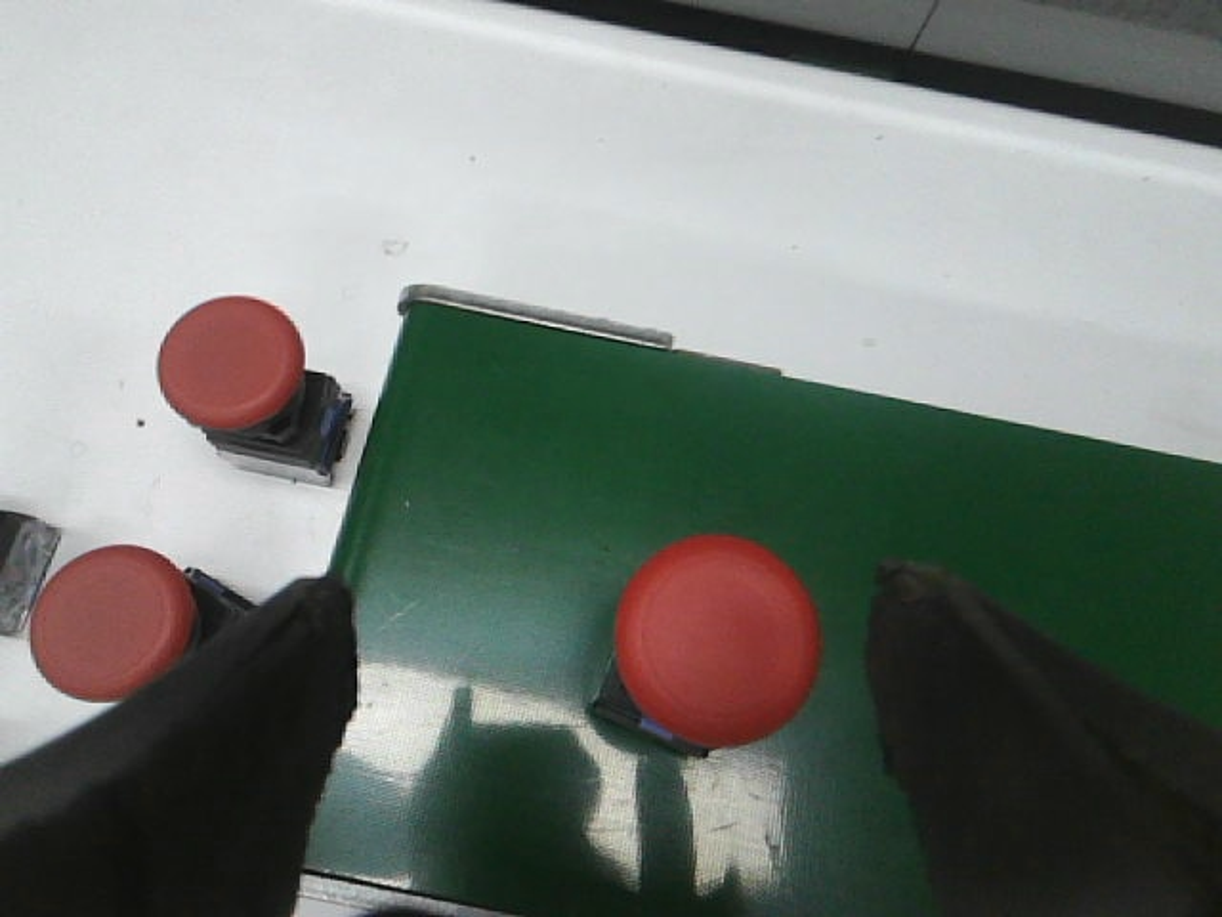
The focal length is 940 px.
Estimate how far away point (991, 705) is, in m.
0.088
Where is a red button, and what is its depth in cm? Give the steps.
Position in the image: (718, 640)
Opposite edges: (717, 535), (717, 746)
Span in the image = 746 − 535 = 211 px
Actual span ≈ 3.8 cm
Depth = focal length × actual span ÷ span in the image = 940 × 3.8 ÷ 211 = 16.9 cm
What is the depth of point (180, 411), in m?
0.249
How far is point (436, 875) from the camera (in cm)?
22.3
